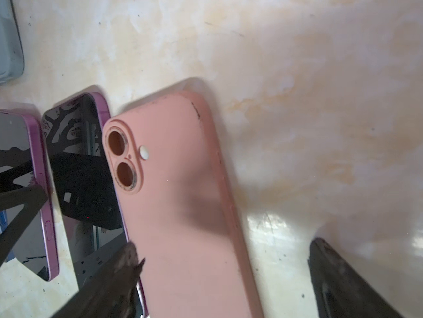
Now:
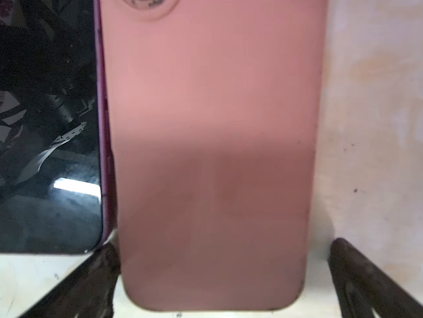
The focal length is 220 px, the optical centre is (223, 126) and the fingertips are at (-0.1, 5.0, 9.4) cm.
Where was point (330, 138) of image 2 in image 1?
[265, 249]
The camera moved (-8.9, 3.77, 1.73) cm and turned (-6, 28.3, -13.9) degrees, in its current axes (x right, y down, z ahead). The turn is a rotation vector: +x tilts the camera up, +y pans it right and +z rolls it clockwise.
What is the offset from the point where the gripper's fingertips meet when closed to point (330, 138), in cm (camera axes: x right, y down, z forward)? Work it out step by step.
Same point in image 1: (265, 249)
Lens distortion: small
With the camera's turn undone = (265, 249) rotated by (6, -28.3, 13.9) degrees = (126, 220)
Parallax in x = 126 - 330 = -204 px
Pixels from centre = 126 - 223 = -97 px
Depth = (focal length * move right - pixels from centre * move ahead) / parallax = (220 * (-8.9) - (-97) * 1.73) / (-204) = (-1958 - (-167.81)) / (-204) = -1790.19 / (-204) = 8.8 cm
Right of the camera = (x - centre x) * depth / focal length = (330 - 223) * 8.8 / 220 = 4.3 cm
Down from the camera = (y - centre y) * depth / focal length = (138 - 126) * 8.8 / 220 = 0.5 cm
From the fingertips = (right, down, depth) - fingertips = (4.3, 0.5, 8.8) - (-0.1, 5.0, 9.4) = (4.4, -4.5, -0.6) cm
Is that point where the fingertips would close? no
